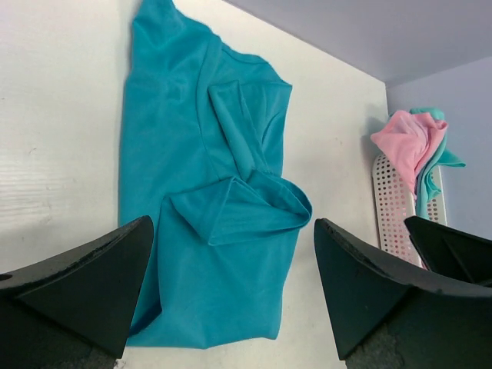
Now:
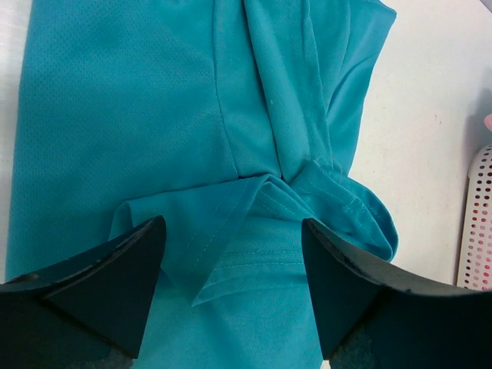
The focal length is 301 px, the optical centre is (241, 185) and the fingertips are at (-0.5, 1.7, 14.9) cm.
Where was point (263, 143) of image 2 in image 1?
[229, 162]
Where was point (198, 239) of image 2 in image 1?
[205, 214]
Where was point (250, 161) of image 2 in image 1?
[224, 171]
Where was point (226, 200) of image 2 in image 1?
[215, 193]
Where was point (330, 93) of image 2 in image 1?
[261, 133]
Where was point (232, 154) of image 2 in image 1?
[214, 169]
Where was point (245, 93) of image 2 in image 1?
[216, 138]
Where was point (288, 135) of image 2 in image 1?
[242, 157]
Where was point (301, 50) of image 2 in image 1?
[241, 114]
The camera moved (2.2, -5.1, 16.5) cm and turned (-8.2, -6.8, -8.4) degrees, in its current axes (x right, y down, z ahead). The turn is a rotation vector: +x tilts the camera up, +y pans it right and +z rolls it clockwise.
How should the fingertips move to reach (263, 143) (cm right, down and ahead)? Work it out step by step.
In image 1: (229, 162)
Lens distortion: small
Corrected for the turn = (229, 162) rotated by (8.2, 6.8, 8.4) degrees = (272, 119)
Parallax in y = 119 − 143 = -24 px
Pixels from centre = 119 − 185 = -66 px
Depth = (focal length × move down − pixels from centre × move ahead) ÷ parallax = (301 × (-5.1) − (-66) × 16.5) ÷ (-24) = (-1535.1 − (-1089)) ÷ (-24) = -446.1 ÷ (-24) = 18.6 cm
Right of the camera = (x − centre x) × depth ÷ focal length = (263 − 241) × 18.6 ÷ 301 = 1.4 cm
Down from the camera = (y − centre y) × depth ÷ focal length = (143 − 185) × 18.6 ÷ 301 = -2.6 cm
Offset = (right, down, depth) − fingertips = (1.4, -2.6, 18.6) − (-0.5, 1.7, 14.9) = (1.9, -4.3, 3.7) cm
If I closed now, would that point be between the fingertips? no
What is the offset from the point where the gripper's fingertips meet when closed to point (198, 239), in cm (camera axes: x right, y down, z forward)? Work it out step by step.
In image 1: (205, 214)
Lens distortion: small
Corrected for the turn = (205, 214) rotated by (8.2, 6.8, 8.4) degrees = (240, 168)
Parallax in y = 168 − 239 = -71 px
Pixels from centre = 168 − 185 = -17 px
Depth = (focal length × move down − pixels from centre × move ahead) ÷ parallax = (301 × (-5.1) − (-17) × 16.5) ÷ (-71) = (-1535.1 − (-280.5)) ÷ (-71) = -1254.6 ÷ (-71) = 17.7 cm
Right of the camera = (x − centre x) × depth ÷ focal length = (198 − 241) × 17.7 ÷ 301 = -2.5 cm
Down from the camera = (y − centre y) × depth ÷ focal length = (239 − 185) × 17.7 ÷ 301 = 3.2 cm
Offset = (right, down, depth) − fingertips = (-2.5, 3.2, 17.7) − (-0.5, 1.7, 14.9) = (-2.0, 1.5, 2.8) cm
If I closed now, would that point be between the fingertips? no
